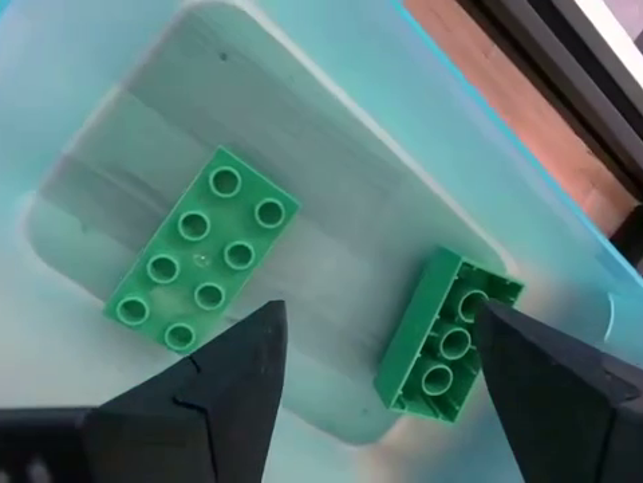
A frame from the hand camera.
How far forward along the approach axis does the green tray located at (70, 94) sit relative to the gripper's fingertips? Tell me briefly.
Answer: 4.8cm ahead.
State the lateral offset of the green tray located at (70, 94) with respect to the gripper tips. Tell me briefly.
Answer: 9.7cm to the left.
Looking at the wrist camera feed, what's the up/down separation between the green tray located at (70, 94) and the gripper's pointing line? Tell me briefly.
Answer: The green tray located at (70, 94) is 5.2cm up.
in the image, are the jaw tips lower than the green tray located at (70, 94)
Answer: Yes.
